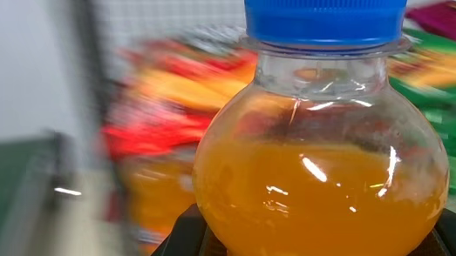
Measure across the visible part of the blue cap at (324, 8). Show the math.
Actual size ≈ 2.9 cm
Endpoints: (245, 8), (404, 8)
Apparent size = 404 - 245 = 159 px
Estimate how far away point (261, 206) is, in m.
0.07
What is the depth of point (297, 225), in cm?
6.6
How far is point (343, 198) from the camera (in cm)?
6.5
